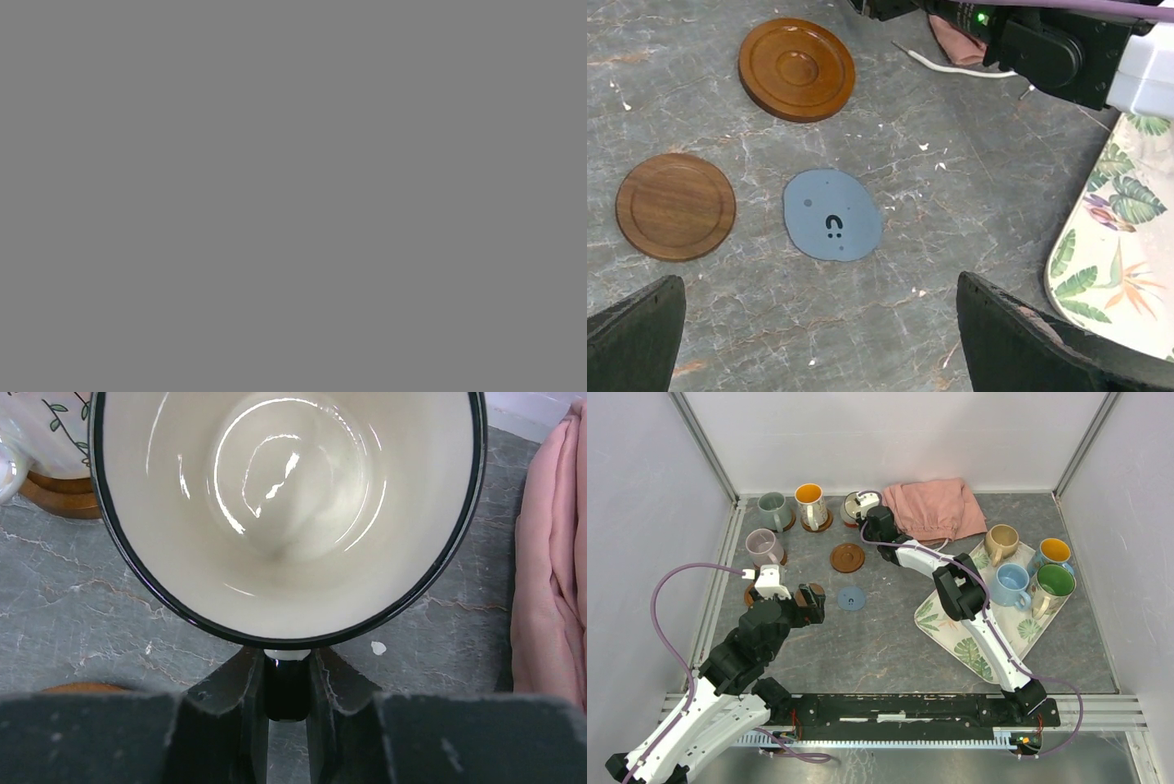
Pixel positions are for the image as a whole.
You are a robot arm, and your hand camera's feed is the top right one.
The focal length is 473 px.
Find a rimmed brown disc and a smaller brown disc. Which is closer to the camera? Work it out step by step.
Rimmed brown disc: at (796, 68), depth ≈ 43.8 cm
Smaller brown disc: at (676, 205), depth ≈ 36.5 cm
Depths: 36.5 < 43.8
Answer: smaller brown disc
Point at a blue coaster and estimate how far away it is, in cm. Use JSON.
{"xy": [832, 214], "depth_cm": 40.1}
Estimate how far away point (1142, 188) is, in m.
0.50
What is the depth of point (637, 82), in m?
0.40
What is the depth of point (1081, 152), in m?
0.50
